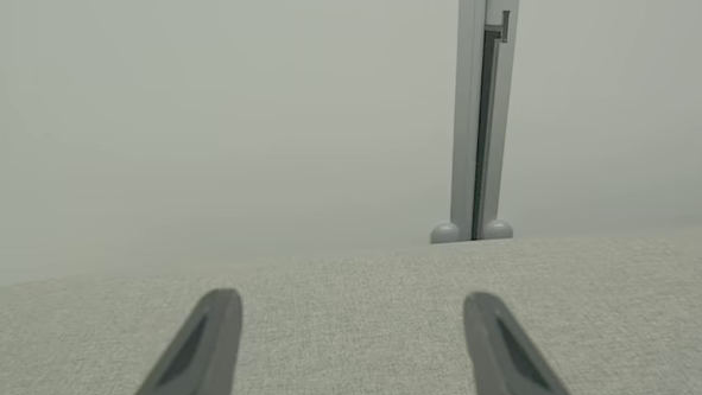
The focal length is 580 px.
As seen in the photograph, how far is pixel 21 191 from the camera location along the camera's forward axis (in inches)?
30.11

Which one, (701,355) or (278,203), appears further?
(278,203)

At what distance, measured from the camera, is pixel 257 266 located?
17.86 inches

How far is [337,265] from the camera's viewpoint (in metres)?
0.439

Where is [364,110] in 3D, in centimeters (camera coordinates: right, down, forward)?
(1.6, -10.5, 72.9)

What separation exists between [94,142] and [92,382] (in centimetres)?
48.6

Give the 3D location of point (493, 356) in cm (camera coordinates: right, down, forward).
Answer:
(2.1, 2.4, 8.4)

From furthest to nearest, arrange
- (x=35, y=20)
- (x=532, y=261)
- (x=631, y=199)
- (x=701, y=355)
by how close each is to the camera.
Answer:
(x=631, y=199) > (x=35, y=20) > (x=532, y=261) > (x=701, y=355)

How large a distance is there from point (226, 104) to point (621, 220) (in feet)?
1.773

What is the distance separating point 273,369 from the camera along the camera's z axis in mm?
316

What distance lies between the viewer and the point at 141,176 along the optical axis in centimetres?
75.8

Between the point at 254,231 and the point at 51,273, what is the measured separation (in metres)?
0.291

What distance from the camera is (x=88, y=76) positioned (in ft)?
2.333

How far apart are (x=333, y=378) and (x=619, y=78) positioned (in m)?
0.586

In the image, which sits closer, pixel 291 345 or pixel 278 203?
pixel 291 345

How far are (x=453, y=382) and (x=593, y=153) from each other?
0.552 metres

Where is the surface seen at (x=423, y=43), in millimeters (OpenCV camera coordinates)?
(85, -179, 701)

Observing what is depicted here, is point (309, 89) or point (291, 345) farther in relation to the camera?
point (309, 89)

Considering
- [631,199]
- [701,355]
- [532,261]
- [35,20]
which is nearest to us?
[701,355]

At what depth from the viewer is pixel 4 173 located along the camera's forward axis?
75.6cm

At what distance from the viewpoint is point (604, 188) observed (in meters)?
0.774

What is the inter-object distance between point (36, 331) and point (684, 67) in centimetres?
74.0

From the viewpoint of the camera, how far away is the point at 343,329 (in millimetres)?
349
